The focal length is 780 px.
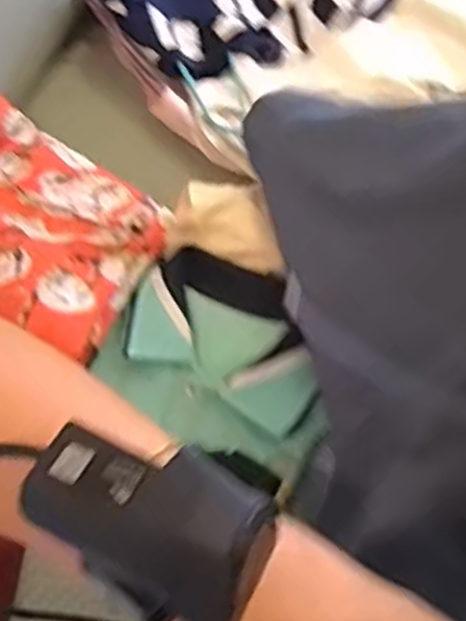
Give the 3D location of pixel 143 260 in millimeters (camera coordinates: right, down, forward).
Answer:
(-72, -41, 626)

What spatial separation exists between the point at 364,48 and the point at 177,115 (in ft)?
0.709

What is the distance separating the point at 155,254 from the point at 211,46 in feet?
0.898

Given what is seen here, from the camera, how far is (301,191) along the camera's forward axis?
58.9cm

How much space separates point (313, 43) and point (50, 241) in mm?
375

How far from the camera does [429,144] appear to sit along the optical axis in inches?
21.35

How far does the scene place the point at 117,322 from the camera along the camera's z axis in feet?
1.968

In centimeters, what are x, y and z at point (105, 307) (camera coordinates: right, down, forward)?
(-9.5, -0.3, 58.4)

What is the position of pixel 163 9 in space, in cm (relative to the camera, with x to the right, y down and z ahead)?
(-6.8, -30.0, 74.5)

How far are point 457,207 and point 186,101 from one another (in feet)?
1.045

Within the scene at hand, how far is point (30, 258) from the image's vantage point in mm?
568

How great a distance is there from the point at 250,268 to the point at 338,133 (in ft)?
0.413

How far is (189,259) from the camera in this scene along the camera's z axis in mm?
624

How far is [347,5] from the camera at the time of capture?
0.803m

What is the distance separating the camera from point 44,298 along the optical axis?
0.561m

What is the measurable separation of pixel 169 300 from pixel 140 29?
287mm

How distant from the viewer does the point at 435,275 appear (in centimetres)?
49.2

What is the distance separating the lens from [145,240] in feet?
2.051
